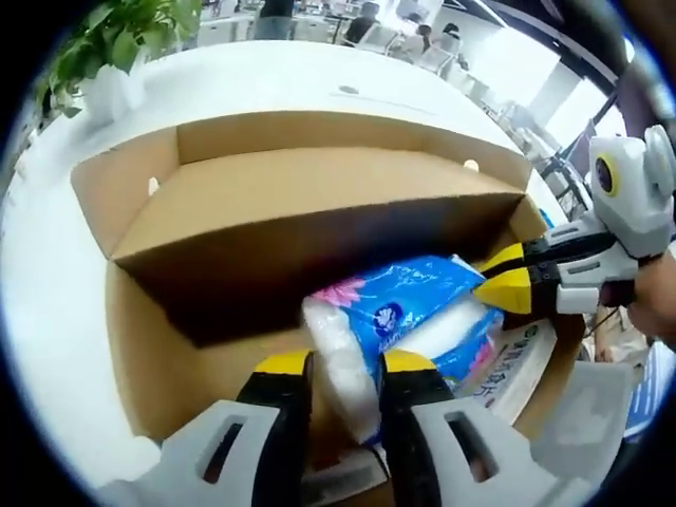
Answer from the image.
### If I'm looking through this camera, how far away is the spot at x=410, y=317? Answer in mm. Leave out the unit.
116

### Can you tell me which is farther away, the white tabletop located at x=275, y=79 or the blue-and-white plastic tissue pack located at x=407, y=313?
white tabletop

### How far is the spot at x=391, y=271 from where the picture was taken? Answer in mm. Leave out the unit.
135

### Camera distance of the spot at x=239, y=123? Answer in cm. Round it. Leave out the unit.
16

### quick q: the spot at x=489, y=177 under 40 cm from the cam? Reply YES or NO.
YES

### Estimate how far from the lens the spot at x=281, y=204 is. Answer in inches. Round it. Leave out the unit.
3

